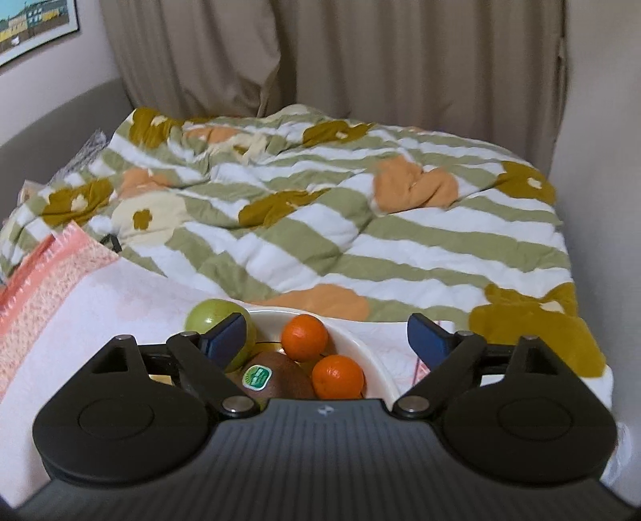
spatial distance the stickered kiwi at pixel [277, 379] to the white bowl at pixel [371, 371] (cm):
6.6
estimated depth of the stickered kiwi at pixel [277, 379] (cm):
18.1
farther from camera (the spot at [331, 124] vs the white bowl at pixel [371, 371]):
spot at [331, 124]
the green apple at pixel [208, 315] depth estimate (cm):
19.6
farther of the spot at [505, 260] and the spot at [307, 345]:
spot at [505, 260]
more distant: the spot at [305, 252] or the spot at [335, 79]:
spot at [335, 79]
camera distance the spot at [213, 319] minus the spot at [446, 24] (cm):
-60.0
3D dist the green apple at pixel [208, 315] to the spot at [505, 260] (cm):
54.7
